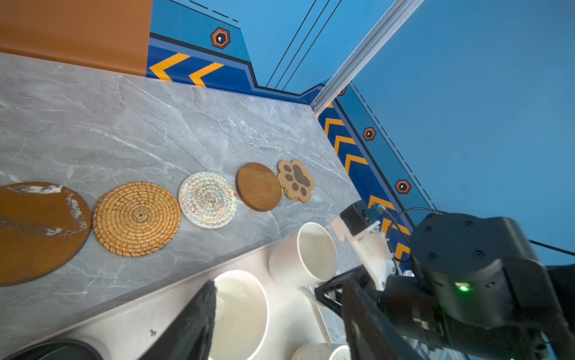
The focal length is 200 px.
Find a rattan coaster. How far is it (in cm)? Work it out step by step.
Position in the image: (136, 216)
Endpoints: (128, 184), (145, 254)
Apparent size = √((145 - 128)² + (254 - 184)²) = 72 px
Actual size ≈ 10.4 cm
Depth = focal length · actual size / apparent size = 200 · 10.4 / 72 = 28.9 cm
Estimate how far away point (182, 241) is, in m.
0.318
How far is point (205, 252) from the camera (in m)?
0.329
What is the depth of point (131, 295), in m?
0.257
